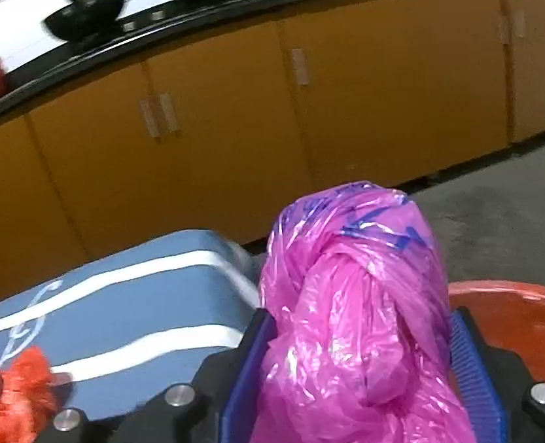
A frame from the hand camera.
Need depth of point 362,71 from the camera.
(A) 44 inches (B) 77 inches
A
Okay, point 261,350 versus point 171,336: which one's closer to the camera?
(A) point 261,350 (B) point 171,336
A
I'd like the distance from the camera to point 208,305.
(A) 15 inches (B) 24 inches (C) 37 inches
A
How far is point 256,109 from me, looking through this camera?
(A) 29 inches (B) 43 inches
B
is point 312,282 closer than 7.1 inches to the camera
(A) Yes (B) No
A
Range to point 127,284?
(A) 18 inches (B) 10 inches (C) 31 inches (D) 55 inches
A
